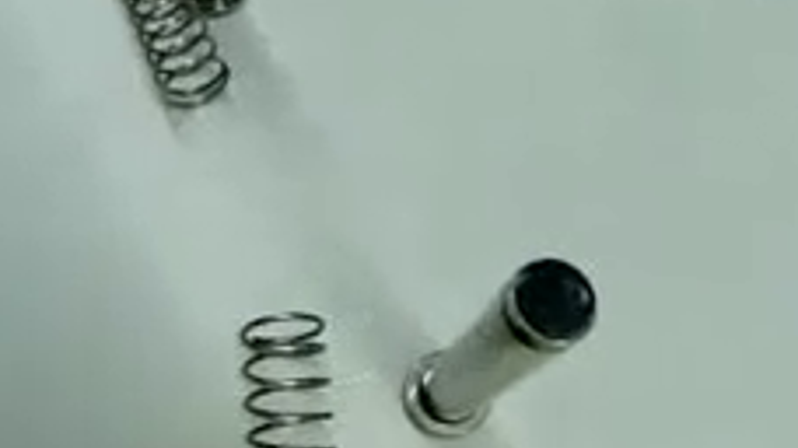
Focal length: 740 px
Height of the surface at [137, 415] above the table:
0.0 cm
